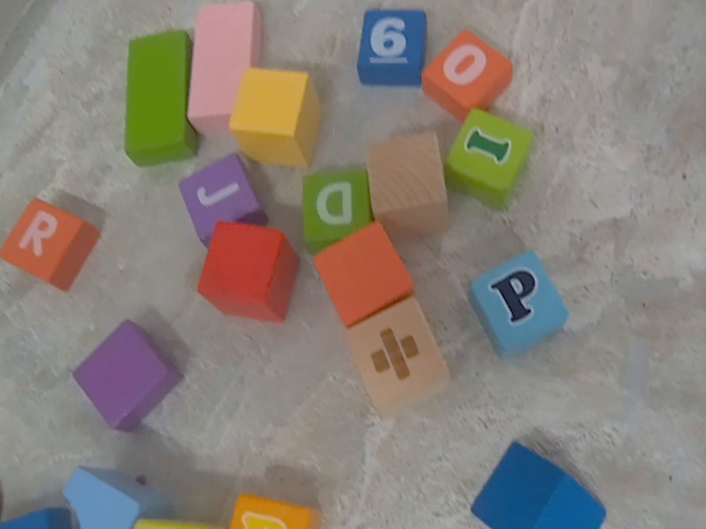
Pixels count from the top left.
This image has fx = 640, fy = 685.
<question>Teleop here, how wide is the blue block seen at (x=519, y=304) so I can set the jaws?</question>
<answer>The physical width of the blue block seen at (x=519, y=304) comes out to 3 cm.</answer>
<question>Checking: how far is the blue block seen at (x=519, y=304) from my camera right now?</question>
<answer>Along the camera's viewing axis, the blue block seen at (x=519, y=304) is 24 cm out.</answer>
